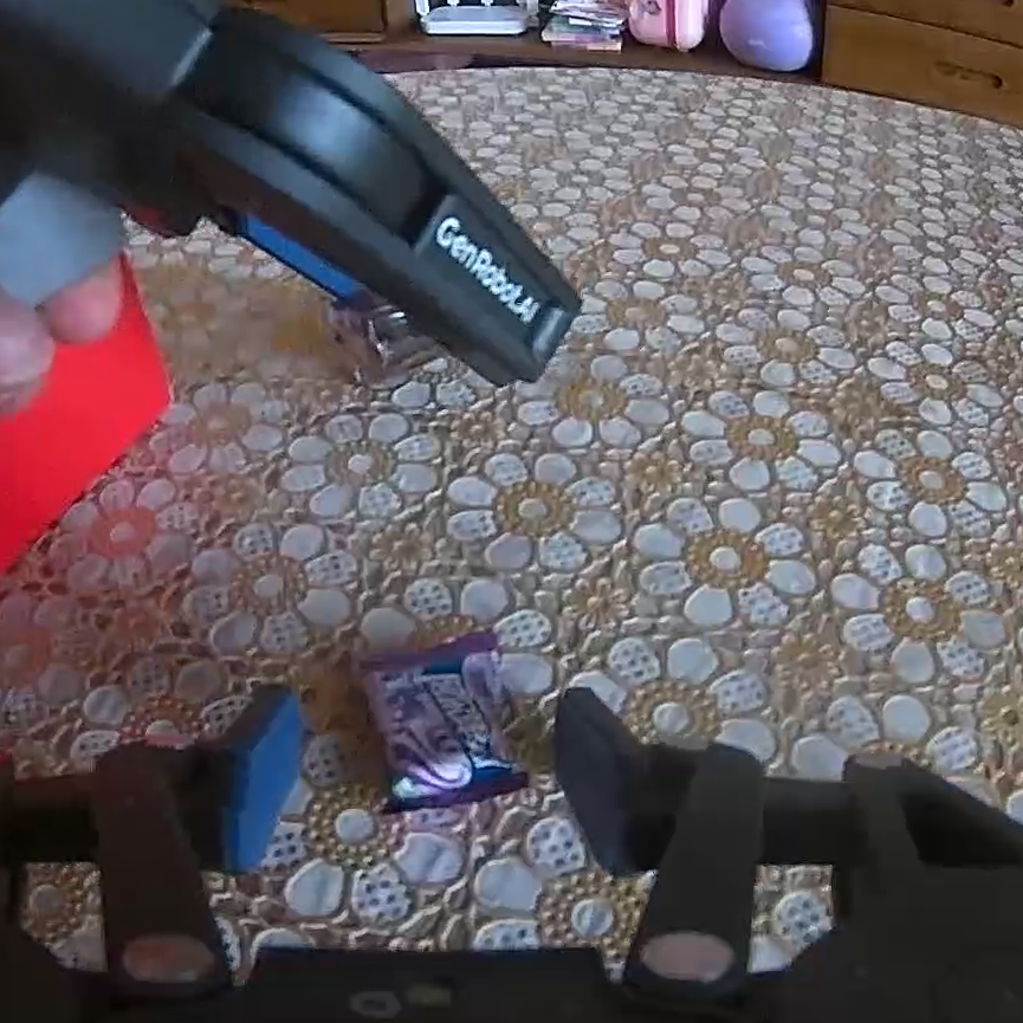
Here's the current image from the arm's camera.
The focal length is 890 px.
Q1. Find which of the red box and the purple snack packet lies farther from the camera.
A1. The red box

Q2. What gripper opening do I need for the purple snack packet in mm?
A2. About 25 mm

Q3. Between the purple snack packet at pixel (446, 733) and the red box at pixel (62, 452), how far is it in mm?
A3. About 135 mm

